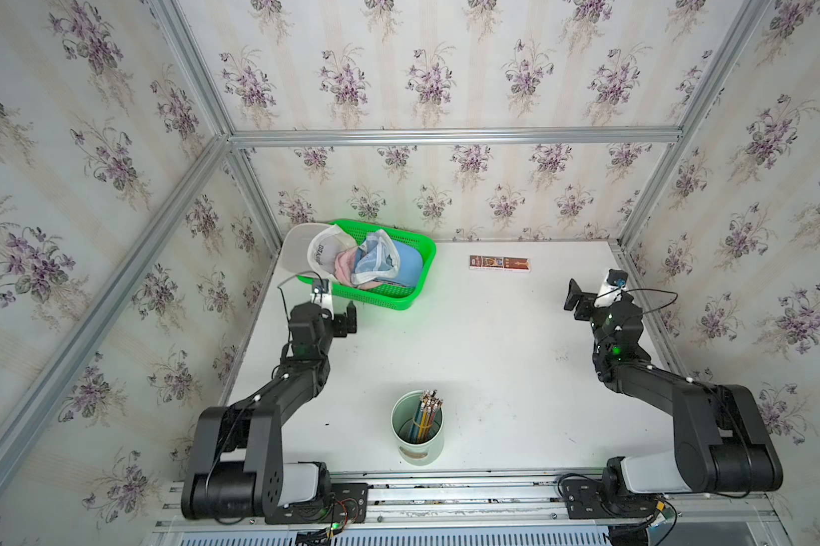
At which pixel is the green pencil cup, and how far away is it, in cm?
(420, 454), 73.1 cm
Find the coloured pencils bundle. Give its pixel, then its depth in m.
(430, 405), 0.698 m
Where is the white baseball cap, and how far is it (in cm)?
(309, 250), 105.8 cm
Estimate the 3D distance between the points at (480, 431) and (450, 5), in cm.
94.4
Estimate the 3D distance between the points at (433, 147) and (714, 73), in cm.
68.6
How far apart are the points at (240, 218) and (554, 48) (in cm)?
93.8
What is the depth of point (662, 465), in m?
0.55
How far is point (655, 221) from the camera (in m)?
1.13
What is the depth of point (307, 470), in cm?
62.1
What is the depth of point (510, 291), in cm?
111.5
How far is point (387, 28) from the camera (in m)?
0.81
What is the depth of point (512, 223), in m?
1.23
